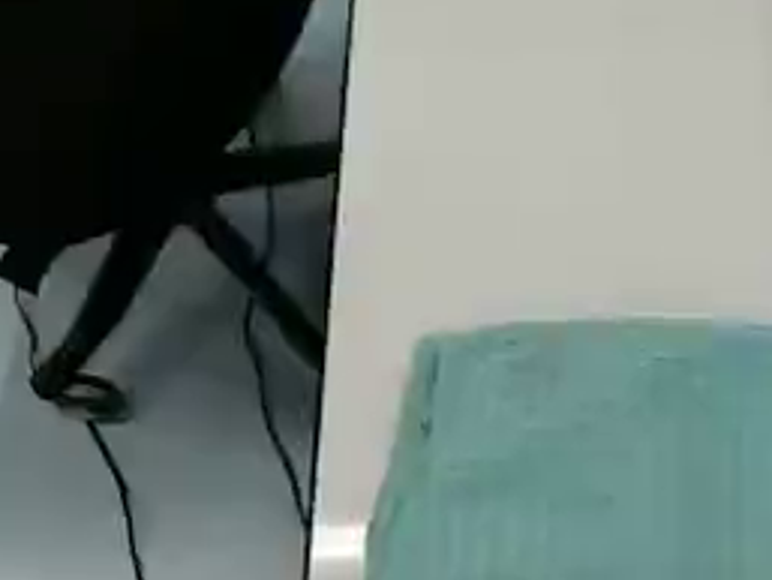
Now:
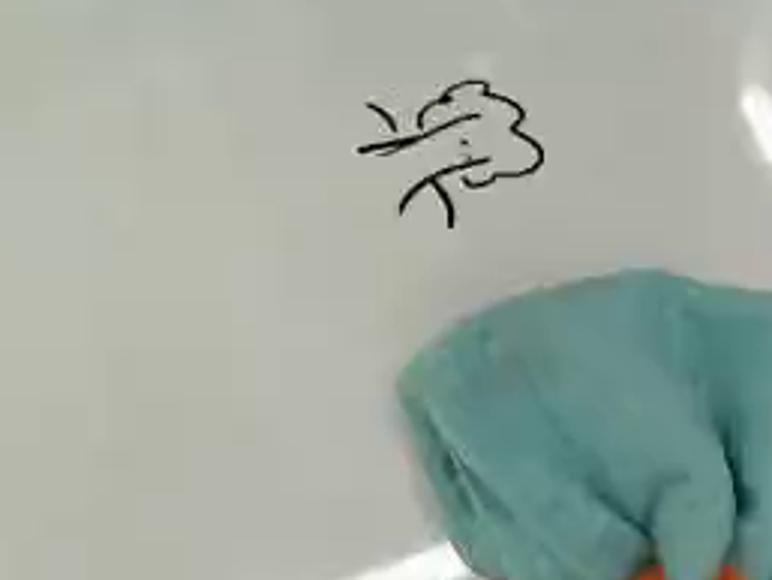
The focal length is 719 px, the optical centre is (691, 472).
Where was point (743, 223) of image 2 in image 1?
out of view
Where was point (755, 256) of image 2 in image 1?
out of view
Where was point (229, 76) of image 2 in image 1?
out of view
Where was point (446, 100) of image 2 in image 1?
out of view
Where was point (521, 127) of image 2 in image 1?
out of view
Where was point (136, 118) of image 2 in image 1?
out of view
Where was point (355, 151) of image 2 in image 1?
out of view
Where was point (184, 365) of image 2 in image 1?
out of view
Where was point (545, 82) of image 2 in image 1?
out of view
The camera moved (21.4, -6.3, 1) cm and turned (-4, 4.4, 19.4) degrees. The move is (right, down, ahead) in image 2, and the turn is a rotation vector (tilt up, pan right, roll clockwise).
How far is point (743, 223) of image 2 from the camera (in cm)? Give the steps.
In image 1: out of view, so can't triangulate
Depth ≈ 24.7 cm
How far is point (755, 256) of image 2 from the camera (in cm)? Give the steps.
In image 1: out of view, so can't triangulate
Depth ≈ 24.4 cm
